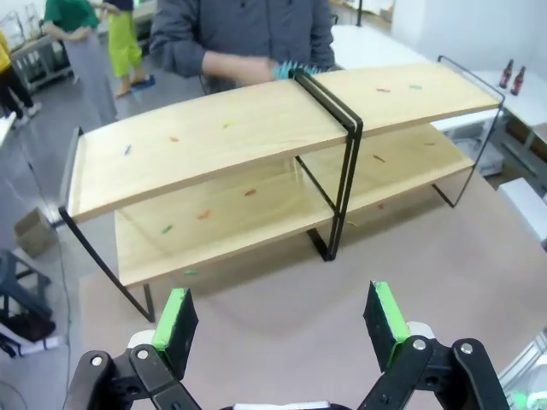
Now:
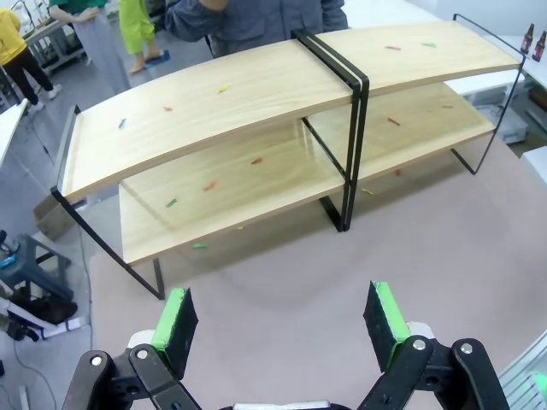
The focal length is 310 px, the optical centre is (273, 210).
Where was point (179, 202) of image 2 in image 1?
[174, 228]
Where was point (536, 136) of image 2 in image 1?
[512, 168]
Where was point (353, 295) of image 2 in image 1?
[339, 321]
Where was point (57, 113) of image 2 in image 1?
[42, 129]
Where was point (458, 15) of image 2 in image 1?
[443, 57]
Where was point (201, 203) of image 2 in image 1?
[197, 231]
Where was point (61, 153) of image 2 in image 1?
[67, 174]
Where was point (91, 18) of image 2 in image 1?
[83, 37]
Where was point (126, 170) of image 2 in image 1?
[137, 195]
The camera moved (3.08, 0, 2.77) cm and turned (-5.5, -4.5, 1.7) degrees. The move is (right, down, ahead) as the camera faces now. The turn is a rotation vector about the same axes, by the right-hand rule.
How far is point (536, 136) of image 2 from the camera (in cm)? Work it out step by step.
In image 1: (512, 168)
Lens distortion: too large to triangulate
Estimated depth ≈ 174.3 cm
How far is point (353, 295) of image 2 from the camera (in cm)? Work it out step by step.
In image 1: (339, 321)
Lens distortion: too large to triangulate
Estimated depth ≈ 56.4 cm
